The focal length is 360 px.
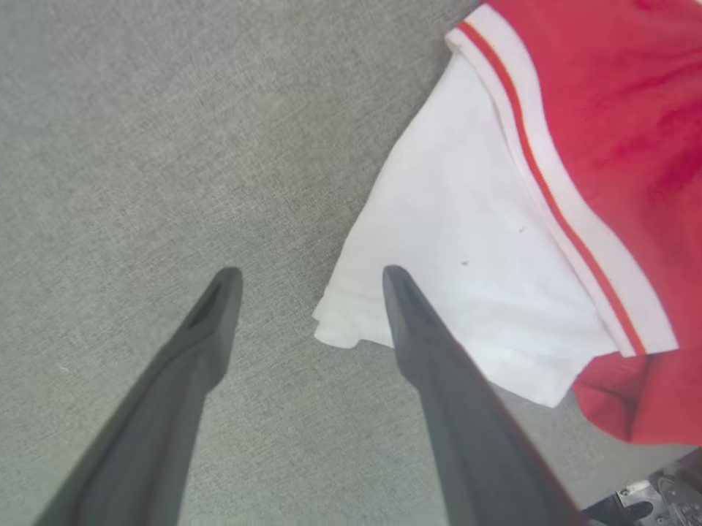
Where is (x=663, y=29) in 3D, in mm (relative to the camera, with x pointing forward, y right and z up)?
(142, 128, 95)

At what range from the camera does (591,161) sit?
0.149 m

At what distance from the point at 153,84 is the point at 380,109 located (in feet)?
0.346

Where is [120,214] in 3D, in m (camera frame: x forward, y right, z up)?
(0.164, -0.111, 0.023)

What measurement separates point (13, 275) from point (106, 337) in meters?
0.059

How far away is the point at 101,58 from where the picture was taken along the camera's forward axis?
155 millimetres

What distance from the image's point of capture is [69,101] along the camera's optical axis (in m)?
0.158

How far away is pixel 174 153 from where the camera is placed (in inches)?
6.25

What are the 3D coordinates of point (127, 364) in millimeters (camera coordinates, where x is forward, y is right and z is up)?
(175, -114, -52)

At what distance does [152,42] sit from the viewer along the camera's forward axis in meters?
0.153

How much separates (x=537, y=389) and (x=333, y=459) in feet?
0.348

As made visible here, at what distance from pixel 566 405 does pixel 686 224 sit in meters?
0.098

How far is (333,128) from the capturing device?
155 mm

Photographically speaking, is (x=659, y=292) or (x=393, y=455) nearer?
(x=659, y=292)

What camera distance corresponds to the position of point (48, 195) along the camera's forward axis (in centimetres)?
16.4

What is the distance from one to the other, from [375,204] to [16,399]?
0.219 meters

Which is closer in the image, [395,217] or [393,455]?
[395,217]

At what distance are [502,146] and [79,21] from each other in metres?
0.204

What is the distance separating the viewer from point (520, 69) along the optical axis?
14.3 centimetres

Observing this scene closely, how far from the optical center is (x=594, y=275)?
6.00 inches
